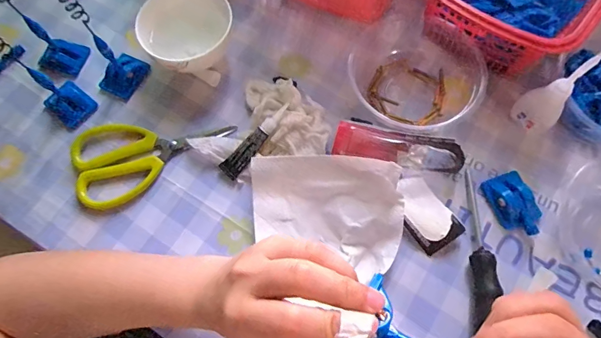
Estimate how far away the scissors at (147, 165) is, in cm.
35.0
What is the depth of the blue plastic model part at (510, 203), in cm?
32.0
